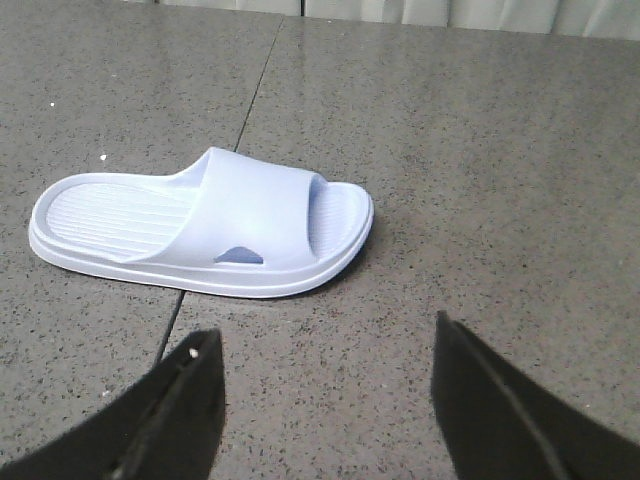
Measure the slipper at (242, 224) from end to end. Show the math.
Actual size: about 22.9 cm
Endpoints: (42, 194), (363, 243)
Apparent size = sqrt((363 - 42)^2 + (243 - 194)^2) = 325 px
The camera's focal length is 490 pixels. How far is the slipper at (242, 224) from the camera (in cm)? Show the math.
Depth = focal length * actual size / apparent size = 490 * 22.9 / 325 = 34.5 cm
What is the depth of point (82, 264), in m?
0.329
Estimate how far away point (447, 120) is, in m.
0.495
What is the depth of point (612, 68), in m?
0.585
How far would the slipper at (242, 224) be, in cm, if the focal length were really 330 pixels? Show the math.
Depth = focal length * actual size / apparent size = 330 * 22.9 / 325 = 23.3 cm
